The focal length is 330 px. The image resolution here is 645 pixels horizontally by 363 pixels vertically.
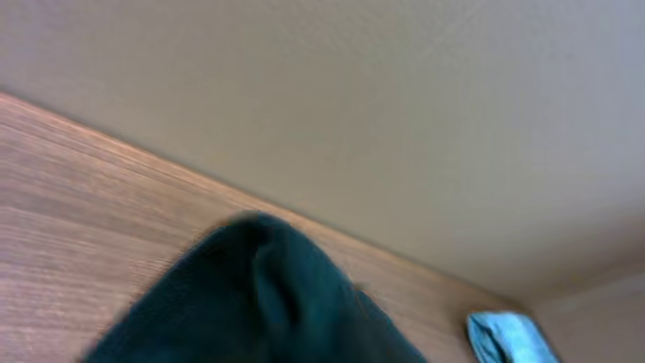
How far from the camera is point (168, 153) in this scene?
32.1cm

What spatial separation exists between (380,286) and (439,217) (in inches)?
5.04

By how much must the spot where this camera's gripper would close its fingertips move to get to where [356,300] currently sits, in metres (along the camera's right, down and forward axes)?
(0.036, 0.091, 0.247)

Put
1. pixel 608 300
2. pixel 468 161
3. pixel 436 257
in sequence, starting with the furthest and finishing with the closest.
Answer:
1. pixel 608 300
2. pixel 436 257
3. pixel 468 161

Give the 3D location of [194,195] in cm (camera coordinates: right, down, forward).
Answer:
(-12.6, 1.2, 31.9)

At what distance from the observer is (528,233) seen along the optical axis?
20.63 inches

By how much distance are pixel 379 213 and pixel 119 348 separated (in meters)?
0.315

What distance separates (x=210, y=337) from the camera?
0.221 m

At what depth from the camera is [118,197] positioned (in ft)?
0.863

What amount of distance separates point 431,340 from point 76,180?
43.2 cm

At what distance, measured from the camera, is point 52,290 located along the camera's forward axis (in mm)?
194

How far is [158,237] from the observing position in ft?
0.865

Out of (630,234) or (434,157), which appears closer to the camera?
(434,157)

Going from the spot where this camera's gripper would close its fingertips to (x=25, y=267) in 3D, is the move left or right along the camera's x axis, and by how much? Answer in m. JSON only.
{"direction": "left", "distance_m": 0.177}

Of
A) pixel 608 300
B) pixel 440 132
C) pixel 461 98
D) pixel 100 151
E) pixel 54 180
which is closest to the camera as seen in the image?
pixel 54 180

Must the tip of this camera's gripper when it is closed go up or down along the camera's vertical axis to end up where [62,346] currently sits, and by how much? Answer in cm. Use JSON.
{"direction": "down", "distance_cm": 5.8}

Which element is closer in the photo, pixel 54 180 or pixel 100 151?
pixel 54 180

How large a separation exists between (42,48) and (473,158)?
41.2 centimetres

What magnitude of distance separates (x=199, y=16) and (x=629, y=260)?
853 millimetres

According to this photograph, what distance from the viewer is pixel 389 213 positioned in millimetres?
437

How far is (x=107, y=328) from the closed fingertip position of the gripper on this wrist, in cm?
17.9

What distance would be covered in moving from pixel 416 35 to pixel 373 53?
3.7 cm

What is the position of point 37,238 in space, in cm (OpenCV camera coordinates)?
(-18.2, 3.6, 20.7)

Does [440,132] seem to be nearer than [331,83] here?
No

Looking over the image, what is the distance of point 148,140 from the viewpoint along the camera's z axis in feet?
1.009

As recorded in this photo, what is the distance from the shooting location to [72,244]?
0.714 ft

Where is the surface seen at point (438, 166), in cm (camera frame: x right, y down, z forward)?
(13.5, -1.8, 38.2)
